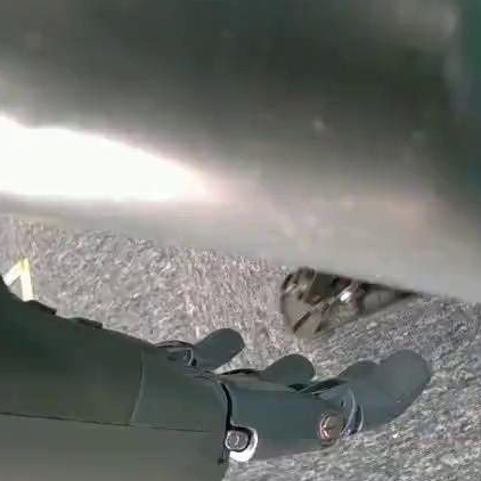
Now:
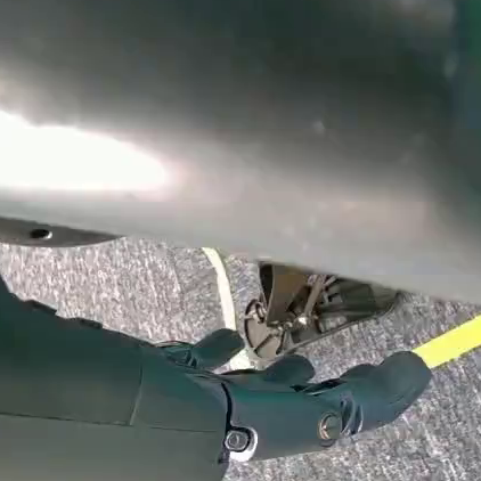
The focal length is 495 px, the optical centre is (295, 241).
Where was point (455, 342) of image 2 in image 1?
out of view
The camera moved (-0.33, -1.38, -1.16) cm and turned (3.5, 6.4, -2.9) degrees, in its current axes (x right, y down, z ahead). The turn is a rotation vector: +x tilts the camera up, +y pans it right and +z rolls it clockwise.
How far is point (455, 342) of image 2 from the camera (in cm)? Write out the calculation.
Same point in image 1: out of view, so can't triangulate
Depth by eye ≈ 48.5 cm
